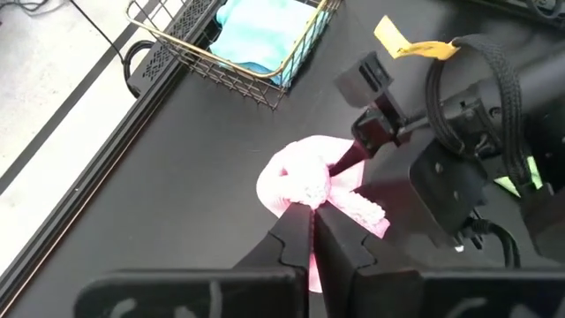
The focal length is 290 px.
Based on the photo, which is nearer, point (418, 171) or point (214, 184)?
point (418, 171)

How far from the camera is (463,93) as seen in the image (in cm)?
19.0

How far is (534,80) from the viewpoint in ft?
0.50

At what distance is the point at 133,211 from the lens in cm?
39.6

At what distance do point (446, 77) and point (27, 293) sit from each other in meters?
0.65

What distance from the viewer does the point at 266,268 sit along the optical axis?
0.04 m

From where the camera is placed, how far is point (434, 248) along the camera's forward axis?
1.116 feet

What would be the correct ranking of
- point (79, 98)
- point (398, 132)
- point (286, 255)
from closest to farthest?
point (286, 255) < point (398, 132) < point (79, 98)

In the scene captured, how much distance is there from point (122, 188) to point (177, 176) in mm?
83

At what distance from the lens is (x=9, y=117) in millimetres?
1505

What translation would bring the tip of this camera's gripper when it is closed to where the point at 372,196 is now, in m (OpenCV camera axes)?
(0.048, 0.004, 0.080)

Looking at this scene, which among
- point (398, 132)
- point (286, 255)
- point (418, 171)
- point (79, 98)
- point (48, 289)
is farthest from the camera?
point (79, 98)

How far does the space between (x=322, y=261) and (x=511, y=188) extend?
14.63 inches

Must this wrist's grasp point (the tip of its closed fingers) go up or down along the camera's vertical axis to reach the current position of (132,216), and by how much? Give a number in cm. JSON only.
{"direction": "down", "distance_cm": 5.7}

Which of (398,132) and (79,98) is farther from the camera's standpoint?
(79,98)

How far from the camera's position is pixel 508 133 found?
0.15 m

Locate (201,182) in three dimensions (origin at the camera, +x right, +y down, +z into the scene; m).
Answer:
(-0.116, 0.029, 0.398)

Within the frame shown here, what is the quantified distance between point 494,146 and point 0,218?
188.4 cm

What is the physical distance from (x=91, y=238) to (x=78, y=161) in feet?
4.04

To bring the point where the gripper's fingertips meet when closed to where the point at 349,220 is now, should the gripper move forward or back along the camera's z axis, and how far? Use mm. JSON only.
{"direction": "back", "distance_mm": 27}

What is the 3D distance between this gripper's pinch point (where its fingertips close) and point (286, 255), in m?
0.05

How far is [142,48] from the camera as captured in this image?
4.001ft

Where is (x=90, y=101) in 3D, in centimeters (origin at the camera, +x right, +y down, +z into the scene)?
(-101.0, -31.5, 147.2)

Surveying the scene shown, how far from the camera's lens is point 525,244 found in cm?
33.1

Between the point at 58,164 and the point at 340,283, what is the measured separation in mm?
1723

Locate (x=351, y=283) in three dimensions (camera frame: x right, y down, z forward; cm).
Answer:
(1.5, 2.6, 6.2)

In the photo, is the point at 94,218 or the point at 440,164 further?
the point at 94,218
